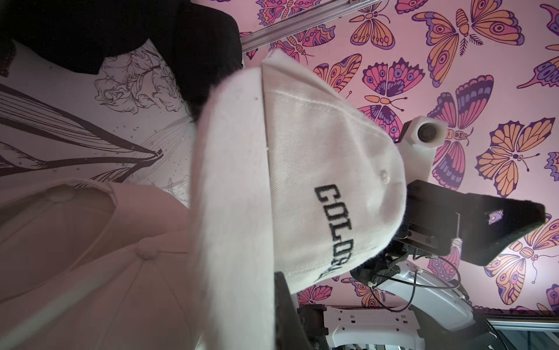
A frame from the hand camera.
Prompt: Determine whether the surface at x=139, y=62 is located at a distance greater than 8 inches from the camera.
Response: yes

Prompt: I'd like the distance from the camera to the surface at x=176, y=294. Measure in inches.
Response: The surface at x=176, y=294 sits 5.1 inches from the camera.

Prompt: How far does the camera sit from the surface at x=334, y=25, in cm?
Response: The surface at x=334, y=25 lies at roughly 62.5 centimeters from the camera.

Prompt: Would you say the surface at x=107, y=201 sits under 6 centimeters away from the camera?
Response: no

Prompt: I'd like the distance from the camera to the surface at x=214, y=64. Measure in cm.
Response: The range from the camera to the surface at x=214, y=64 is 32.6 centimeters.

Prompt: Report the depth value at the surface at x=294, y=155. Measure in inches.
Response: Measured from the camera, the surface at x=294, y=155 is 3.9 inches away.

